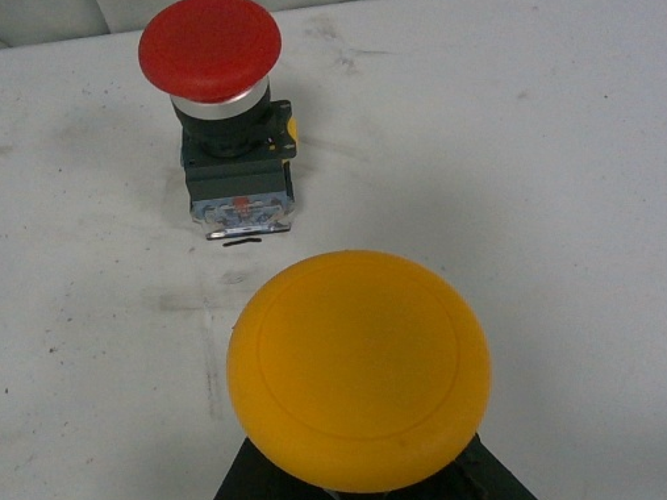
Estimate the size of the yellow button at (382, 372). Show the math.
Physical span ≈ 3.5 cm
Endpoints: (228, 372), (488, 372)
Span in pixels = 488 - 228 = 260 px
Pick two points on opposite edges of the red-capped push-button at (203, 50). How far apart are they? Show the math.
Physical span ≈ 3.8 cm
Endpoints: (148, 78), (271, 16)
Span in pixels = √((271 - 148)² + (78 - 16)²) = 138 px
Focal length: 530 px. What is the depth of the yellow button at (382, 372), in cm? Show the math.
Depth = focal length × physical span / span in pixels = 530 × 3.5 / 260 = 7.1 cm
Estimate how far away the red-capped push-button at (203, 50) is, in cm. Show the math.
Depth = focal length × physical span / span in pixels = 530 × 3.8 / 138 = 14.6 cm
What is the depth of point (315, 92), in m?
0.230
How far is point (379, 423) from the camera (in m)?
0.065
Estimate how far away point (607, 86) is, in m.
0.222
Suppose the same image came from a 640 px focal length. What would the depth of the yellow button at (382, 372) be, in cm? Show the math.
Depth = focal length × physical span / span in pixels = 640 × 3.5 / 260 = 8.6 cm
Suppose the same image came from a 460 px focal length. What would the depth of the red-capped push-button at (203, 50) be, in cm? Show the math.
Depth = focal length × physical span / span in pixels = 460 × 3.8 / 138 = 12.7 cm
